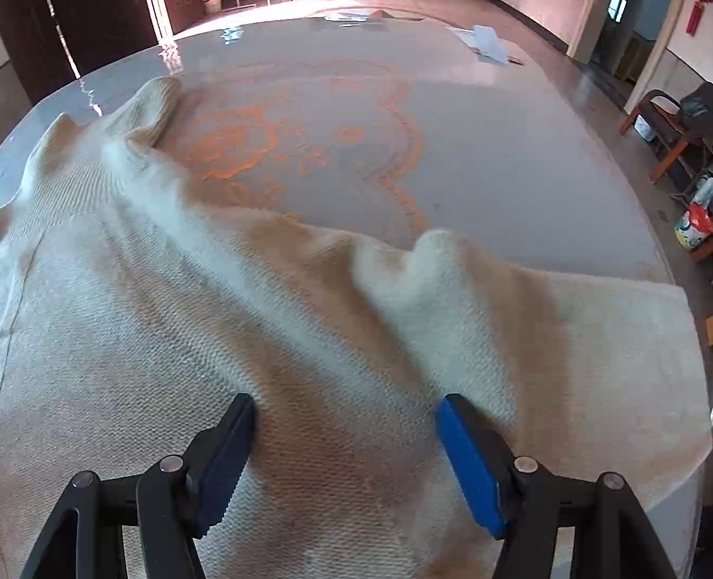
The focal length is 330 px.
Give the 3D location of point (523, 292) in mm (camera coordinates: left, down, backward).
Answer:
(-82, 0, -147)

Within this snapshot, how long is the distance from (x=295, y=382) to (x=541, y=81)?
454 mm

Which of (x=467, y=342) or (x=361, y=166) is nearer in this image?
(x=467, y=342)

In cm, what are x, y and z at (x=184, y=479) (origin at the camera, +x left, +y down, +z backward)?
(4.5, 4.9, -6.7)

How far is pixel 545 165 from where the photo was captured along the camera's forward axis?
223 millimetres

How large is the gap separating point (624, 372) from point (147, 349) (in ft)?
0.801

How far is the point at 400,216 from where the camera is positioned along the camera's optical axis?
7.45 inches

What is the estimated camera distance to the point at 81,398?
0.380 feet

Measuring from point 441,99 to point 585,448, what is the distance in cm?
29.0

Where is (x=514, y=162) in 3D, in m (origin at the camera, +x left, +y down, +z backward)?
(-0.122, -0.100, -0.221)

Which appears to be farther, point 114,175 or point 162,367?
point 114,175

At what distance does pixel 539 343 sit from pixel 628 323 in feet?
0.234

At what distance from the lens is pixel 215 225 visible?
0.479 ft

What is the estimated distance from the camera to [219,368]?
0.124 meters

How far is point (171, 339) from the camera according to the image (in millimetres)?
131

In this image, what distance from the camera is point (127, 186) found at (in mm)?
179

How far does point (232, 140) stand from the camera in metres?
0.226

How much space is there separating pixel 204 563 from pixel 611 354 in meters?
0.218

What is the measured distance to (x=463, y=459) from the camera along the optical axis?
0.092 m

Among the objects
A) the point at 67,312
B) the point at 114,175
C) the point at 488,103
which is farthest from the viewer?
the point at 488,103

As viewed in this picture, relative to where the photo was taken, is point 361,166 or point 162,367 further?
point 361,166

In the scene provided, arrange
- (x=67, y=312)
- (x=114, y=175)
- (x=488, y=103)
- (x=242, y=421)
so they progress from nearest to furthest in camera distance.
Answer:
(x=242, y=421) < (x=67, y=312) < (x=114, y=175) < (x=488, y=103)

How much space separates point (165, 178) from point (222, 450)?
163 mm
